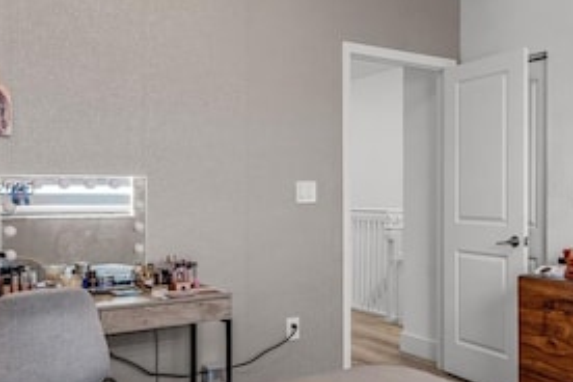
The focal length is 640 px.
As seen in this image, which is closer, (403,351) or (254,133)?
(254,133)

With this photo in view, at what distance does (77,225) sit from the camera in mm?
3242

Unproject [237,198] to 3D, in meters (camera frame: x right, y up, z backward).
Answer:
(-0.23, -0.04, -3.57)

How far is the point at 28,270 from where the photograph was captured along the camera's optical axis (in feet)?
10.0

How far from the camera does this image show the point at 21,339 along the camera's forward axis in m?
2.60

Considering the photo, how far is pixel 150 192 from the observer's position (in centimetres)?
337

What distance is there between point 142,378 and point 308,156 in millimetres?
1427

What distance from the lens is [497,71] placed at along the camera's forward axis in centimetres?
369

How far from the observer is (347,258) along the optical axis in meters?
3.87

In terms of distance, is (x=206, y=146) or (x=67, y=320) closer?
(x=67, y=320)

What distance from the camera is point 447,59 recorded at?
4.24 meters

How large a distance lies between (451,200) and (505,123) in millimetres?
688

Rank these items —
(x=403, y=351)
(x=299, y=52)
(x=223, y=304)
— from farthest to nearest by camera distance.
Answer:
1. (x=403, y=351)
2. (x=299, y=52)
3. (x=223, y=304)

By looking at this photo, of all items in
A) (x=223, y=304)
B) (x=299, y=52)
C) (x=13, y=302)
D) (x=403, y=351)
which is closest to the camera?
(x=13, y=302)

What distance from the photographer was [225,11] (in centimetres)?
356

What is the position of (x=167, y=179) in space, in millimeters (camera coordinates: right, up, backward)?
(-560, 58, -3407)

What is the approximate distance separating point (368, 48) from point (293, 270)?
4.66ft

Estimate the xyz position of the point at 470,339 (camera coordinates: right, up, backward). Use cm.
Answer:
(116, -94, -394)

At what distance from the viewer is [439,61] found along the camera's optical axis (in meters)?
4.19

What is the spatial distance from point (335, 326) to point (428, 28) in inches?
79.8

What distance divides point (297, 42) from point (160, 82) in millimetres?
810

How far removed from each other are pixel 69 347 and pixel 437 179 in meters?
2.65

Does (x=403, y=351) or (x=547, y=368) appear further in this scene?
(x=403, y=351)
